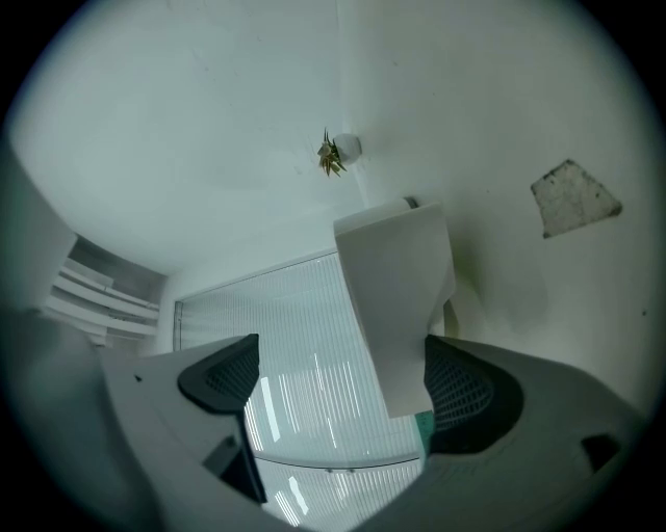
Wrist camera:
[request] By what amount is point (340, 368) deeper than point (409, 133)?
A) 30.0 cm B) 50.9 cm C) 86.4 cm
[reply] B
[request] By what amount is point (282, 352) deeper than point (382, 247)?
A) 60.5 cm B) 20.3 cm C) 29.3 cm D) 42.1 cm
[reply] A
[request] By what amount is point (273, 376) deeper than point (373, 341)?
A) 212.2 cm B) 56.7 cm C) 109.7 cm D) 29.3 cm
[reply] B
